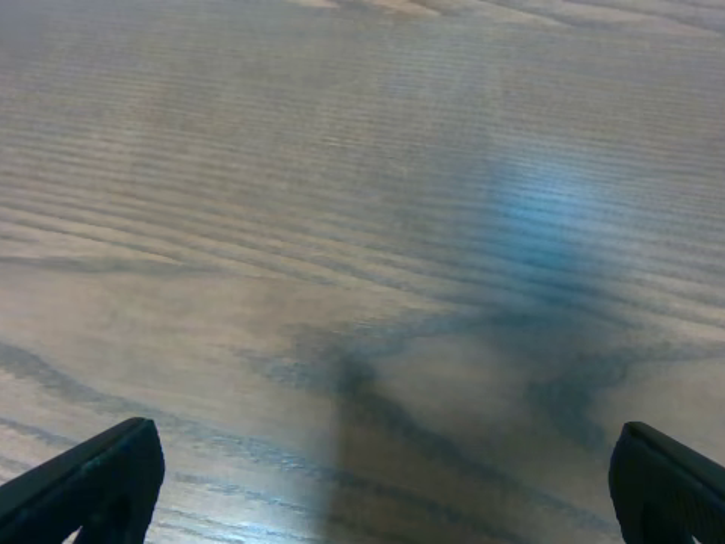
Question: Camera-to-surface at column 305, row 304 range? [inches] Round it. Just the number.
Answer: 9

Question: What's the camera's distance to the surface at column 446, row 484? [inches] Round it. Just the number.
Answer: 7

Question: Camera-to-surface at column 468, row 470 range? [inches] Round it. Just the number.
Answer: 7

Question: How far from the camera would you say the surface at column 130, row 328 is? [inches] Round it. Just the number.
Answer: 9

Question: What distance separates the surface at column 130, row 328 from the surface at column 305, row 304? [inches] Round it. Just the number.
Answer: 3

Question: Let me know how far beyond the surface at column 30, row 473 the surface at column 55, row 241 sits along the viewing direction. [inches] Round it. Just the number.
Answer: 7

Question: How far from the camera would you say the surface at column 473, row 328 is? [inches] Round it. Just the number.
Answer: 8

